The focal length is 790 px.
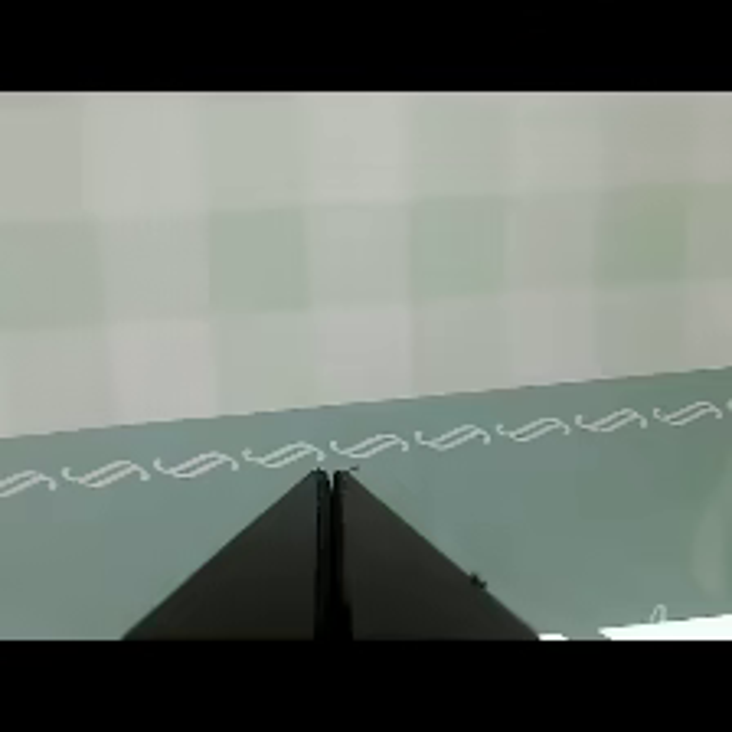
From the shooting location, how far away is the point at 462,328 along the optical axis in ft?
1.045

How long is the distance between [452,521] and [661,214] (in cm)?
15.4

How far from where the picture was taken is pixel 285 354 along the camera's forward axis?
0.310 m

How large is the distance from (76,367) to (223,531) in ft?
0.288

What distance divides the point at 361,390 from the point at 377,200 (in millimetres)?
75

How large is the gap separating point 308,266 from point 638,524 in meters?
0.185

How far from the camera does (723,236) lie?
328 mm

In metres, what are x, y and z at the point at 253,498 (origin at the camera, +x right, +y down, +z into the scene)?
(-0.036, 0.049, 0.319)

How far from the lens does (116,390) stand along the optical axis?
11.75 inches

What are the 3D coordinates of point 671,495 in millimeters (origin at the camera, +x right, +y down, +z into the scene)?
(146, 51, 347)

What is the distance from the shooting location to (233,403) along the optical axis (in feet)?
1.017

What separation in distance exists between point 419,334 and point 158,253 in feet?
0.350

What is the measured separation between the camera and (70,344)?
29.0 cm

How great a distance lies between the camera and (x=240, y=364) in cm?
30.8

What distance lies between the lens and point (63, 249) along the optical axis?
0.925 feet

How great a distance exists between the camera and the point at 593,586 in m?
0.348

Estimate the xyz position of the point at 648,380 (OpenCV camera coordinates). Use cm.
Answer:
(13.1, 0.1, 33.5)

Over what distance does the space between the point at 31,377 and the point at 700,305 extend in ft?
0.892
